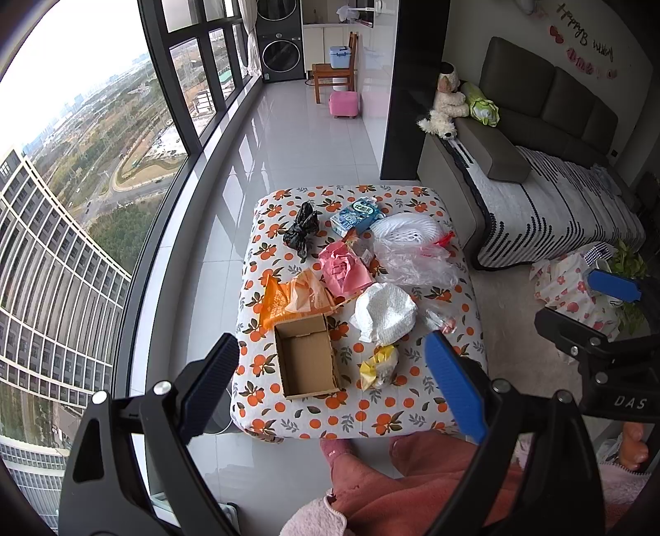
Prompt: If you measured from the camera, would the spot at pixel (249,60) or the spot at pixel (248,152) be closer?
Response: The spot at pixel (248,152)

Prompt: Given the spot at pixel (133,380) and the orange-print counter located at (417,198), return the one farther from the camera.
Response: The spot at pixel (133,380)

Prompt: I want to know how far the spot at pixel (412,81) is from the camera.
Response: 1.01 m

Prompt: What is the depth value of the spot at pixel (237,206)?
Response: 1.55 m

